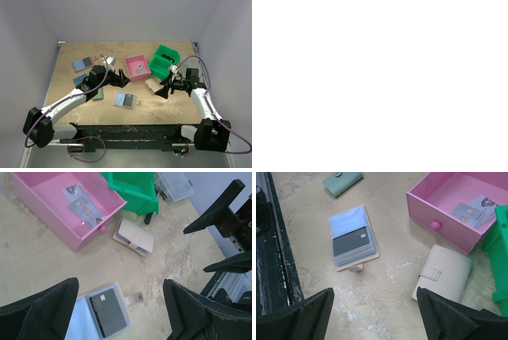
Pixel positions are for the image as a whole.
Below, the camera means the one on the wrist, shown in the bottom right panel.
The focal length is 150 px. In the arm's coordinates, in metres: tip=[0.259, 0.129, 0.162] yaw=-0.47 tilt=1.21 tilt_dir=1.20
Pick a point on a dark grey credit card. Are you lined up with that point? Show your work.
Dark grey credit card: pixel (351, 240)
Going straight down, the gripper lands at: (396, 312)
Offset right in the image ≈ -0.088 m
Offset up in the image ≈ 0.155 m
Image right, in the arm's axes = (cos(yaw), sin(yaw)) = (cos(-0.47), sin(-0.47)) = (0.892, -0.453)
Image up, in the arm's axes = (-sin(yaw), cos(yaw)) = (0.453, 0.892)
Move = offset right × image right + offset up × image up = -0.088 × (0.892, -0.453) + 0.155 × (0.453, 0.892) = (-0.008, 0.178) m
Target = tip + move = (0.259, 0.129) + (-0.008, 0.178) = (0.251, 0.307) m
Length of the move = √((-0.008)² + 0.178²) = 0.178 m
Lined up (within 0.02 m)? 0.178 ≥ 0.02, so no
